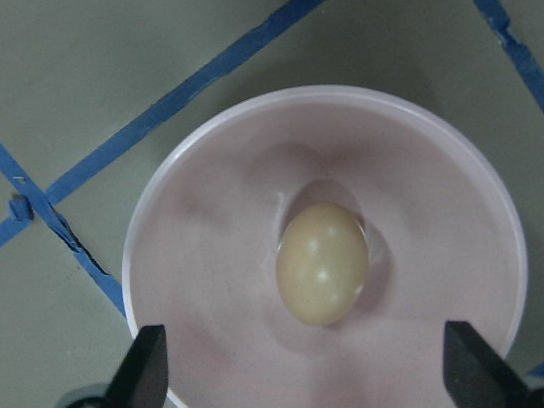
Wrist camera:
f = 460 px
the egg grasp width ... 0.043 m.
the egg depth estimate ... 0.207 m.
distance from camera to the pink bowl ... 0.209 m.
